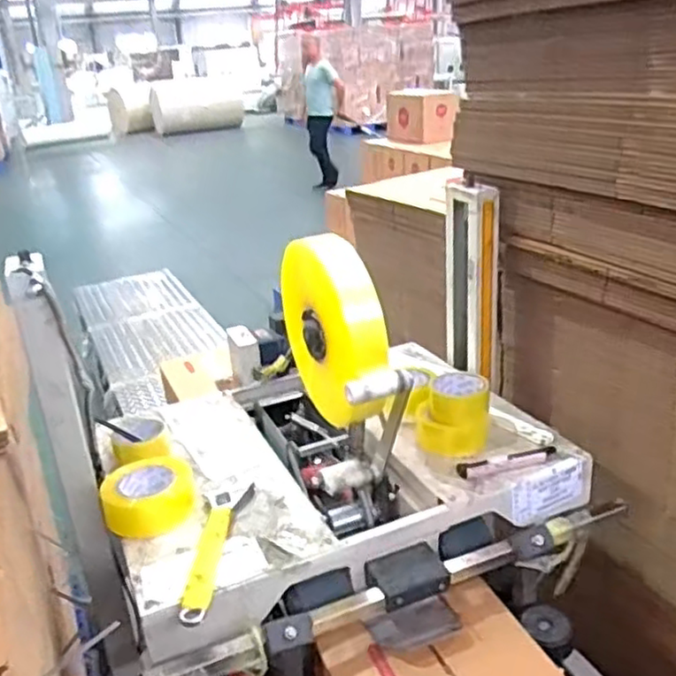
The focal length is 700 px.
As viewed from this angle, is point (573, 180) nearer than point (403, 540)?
No

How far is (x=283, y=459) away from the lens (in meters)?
1.162

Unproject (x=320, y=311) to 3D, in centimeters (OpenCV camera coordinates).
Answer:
(-2.3, -3.5, 92.5)

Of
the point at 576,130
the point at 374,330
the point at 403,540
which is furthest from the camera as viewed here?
the point at 576,130

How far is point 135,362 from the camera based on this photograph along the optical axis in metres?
2.674

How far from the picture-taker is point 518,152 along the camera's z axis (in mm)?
1178

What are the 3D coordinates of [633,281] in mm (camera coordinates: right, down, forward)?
(446, -85, 1054)

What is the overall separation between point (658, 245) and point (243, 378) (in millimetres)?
795

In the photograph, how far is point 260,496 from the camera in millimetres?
1017

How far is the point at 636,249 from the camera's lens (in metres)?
1.020

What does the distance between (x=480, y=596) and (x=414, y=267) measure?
101.7cm

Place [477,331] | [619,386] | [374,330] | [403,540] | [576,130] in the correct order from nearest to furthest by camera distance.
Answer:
[374,330] < [403,540] < [576,130] < [619,386] < [477,331]

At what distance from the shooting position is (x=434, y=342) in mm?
1886

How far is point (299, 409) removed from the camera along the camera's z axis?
136.2 cm

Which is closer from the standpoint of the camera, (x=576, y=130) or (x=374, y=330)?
(x=374, y=330)

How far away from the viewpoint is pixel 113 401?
2.441 meters

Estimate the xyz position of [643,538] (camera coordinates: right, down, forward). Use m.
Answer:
(0.537, 0.352, 1.224)

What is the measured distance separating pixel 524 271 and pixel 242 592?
2.565 ft

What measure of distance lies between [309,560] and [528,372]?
71.5 centimetres

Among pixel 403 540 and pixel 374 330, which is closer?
pixel 374 330

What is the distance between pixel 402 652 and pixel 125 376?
1.859 metres

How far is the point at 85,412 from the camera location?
42.79 inches

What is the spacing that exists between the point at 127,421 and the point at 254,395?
10.01 inches
